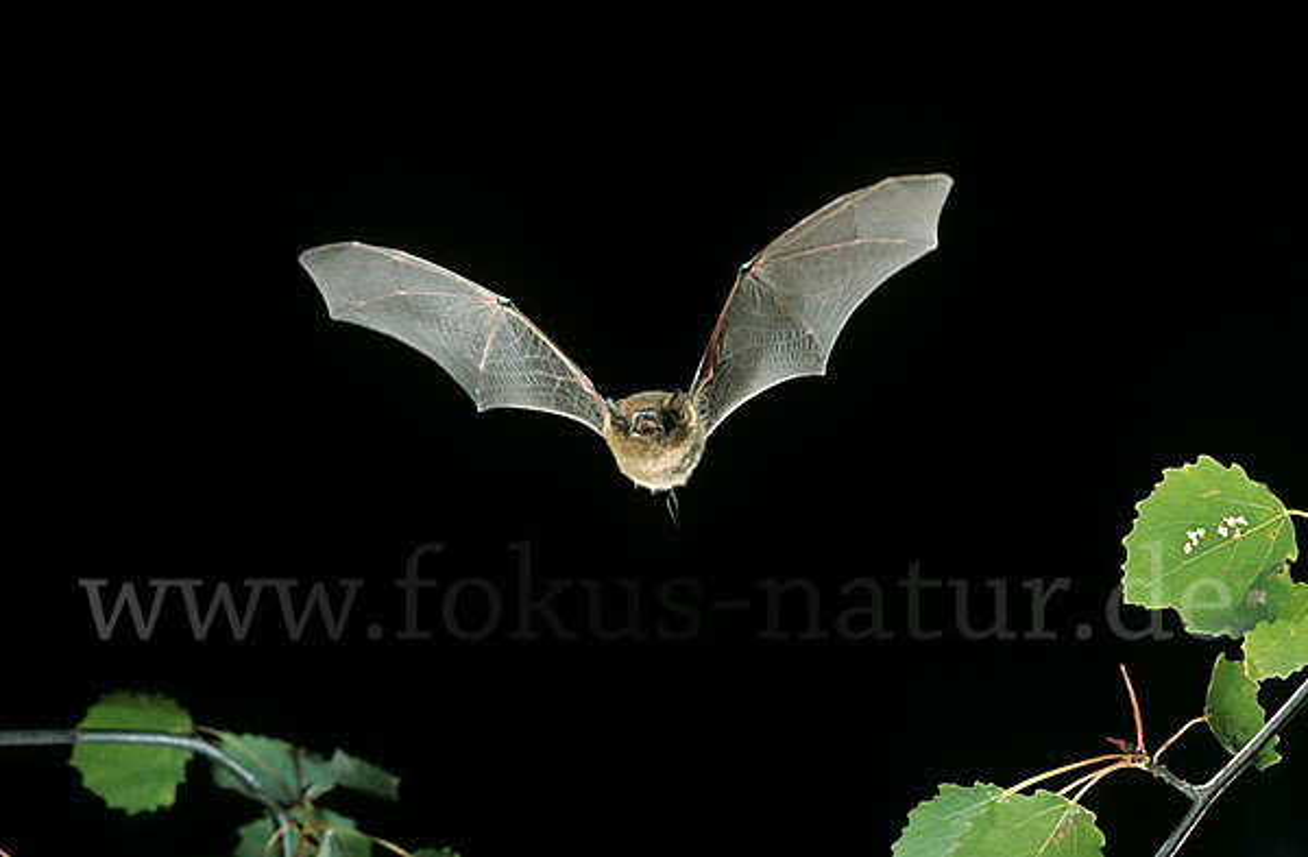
The true width of the green leaf @ 1210,550 is 4.3 cm.
Relative to the camera, the leaf stem @ 1062,770 sits at a depth of 47.5 cm.
Taking its longest dimension, the leaf stem @ 1062,770 measures about 3.2 cm.
